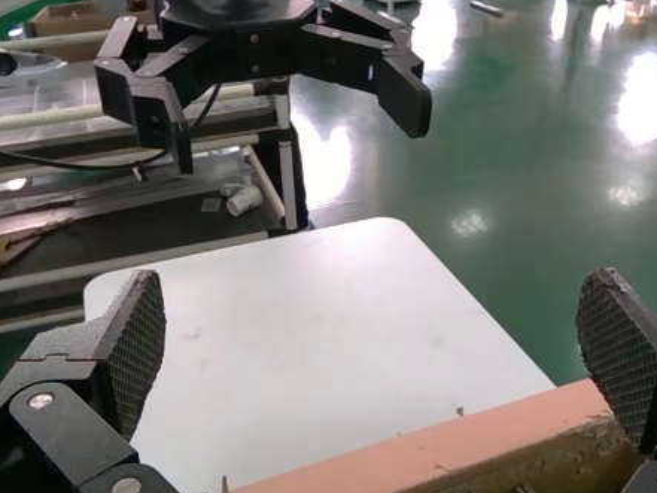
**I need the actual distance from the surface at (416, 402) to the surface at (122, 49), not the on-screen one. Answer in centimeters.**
I get 66.1 centimeters.

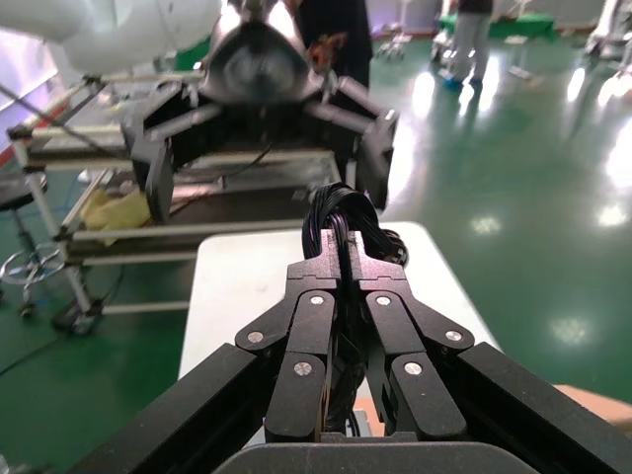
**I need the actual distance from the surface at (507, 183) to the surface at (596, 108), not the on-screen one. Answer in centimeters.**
I get 211.3 centimeters.

